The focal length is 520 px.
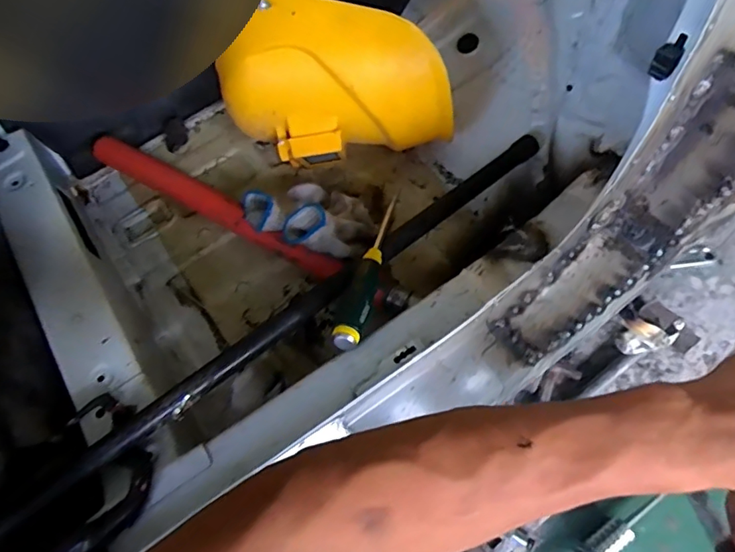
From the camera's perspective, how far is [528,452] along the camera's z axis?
27.2 centimetres

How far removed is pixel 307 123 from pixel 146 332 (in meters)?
0.325

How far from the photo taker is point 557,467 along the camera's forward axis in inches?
10.60

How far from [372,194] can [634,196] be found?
0.332m

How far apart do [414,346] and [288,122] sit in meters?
0.336

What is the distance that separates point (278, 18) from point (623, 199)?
1.315ft

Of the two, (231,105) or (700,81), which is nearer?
(700,81)

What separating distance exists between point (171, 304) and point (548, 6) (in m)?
0.661

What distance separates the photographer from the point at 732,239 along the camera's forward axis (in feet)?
3.432

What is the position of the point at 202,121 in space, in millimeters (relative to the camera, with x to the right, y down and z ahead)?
(-259, -241, 809)

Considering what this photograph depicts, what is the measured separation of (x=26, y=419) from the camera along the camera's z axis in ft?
1.729

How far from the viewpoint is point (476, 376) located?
500 mm

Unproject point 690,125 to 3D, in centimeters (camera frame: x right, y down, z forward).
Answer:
(25.3, -11.8, 40.5)

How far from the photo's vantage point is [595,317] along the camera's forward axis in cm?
49.8

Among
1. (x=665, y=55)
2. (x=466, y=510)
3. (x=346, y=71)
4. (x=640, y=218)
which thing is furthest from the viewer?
(x=346, y=71)

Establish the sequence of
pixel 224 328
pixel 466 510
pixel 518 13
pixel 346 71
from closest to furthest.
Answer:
pixel 466 510 < pixel 346 71 < pixel 224 328 < pixel 518 13

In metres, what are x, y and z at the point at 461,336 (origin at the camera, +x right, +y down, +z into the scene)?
(0.093, 0.060, 0.510)

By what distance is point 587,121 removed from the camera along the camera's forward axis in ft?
2.086

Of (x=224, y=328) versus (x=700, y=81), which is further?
(x=224, y=328)

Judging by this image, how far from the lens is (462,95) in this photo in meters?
0.752

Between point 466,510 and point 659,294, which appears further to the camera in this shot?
point 659,294

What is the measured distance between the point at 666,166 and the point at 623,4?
330 mm

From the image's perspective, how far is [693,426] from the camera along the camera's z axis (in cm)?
27.3
